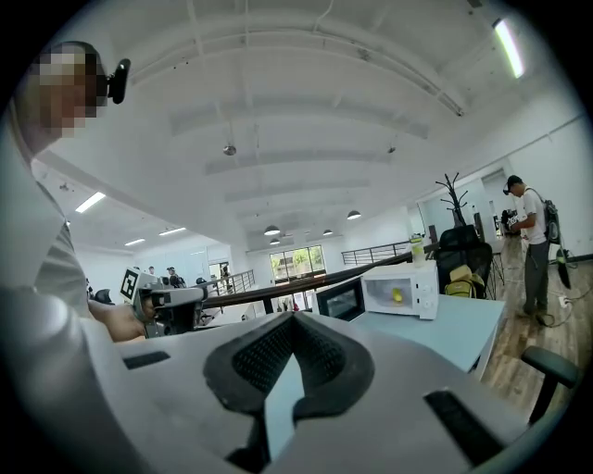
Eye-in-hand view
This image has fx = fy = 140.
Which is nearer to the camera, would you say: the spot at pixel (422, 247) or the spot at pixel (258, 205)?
I'd say the spot at pixel (422, 247).

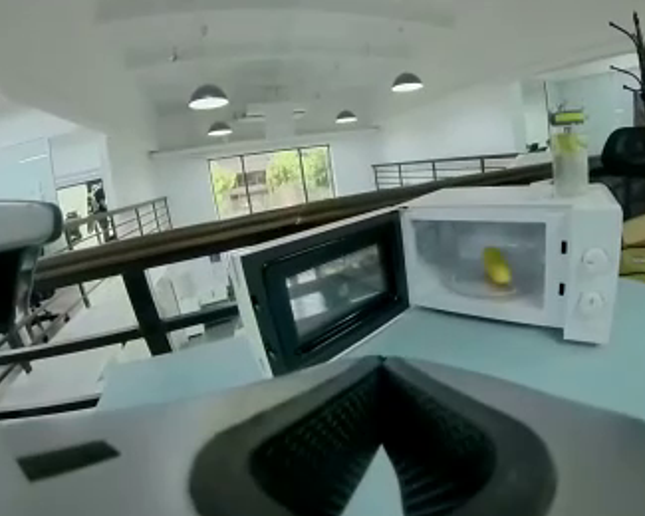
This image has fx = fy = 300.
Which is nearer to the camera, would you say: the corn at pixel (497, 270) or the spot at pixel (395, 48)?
I'd say the corn at pixel (497, 270).

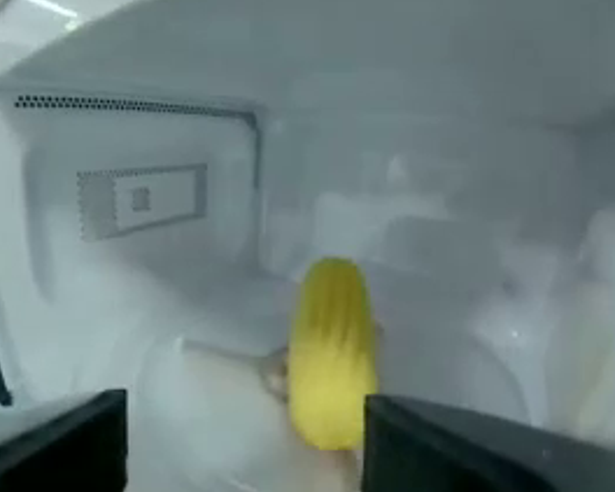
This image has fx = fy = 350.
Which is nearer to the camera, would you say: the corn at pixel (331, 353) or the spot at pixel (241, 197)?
I'd say the corn at pixel (331, 353).

